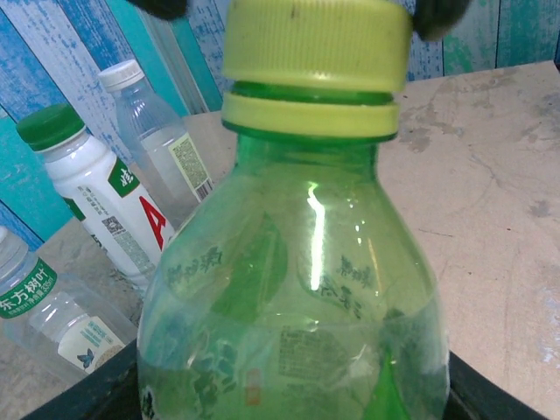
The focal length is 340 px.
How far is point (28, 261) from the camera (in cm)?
21.6
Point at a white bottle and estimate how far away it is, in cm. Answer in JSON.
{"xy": [103, 194], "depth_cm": 26.2}
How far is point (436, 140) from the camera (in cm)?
42.7
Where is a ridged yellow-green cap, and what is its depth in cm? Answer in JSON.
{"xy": [321, 44], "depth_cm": 4.6}
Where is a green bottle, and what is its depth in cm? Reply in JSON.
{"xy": [292, 304], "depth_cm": 5.1}
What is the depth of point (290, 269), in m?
0.054
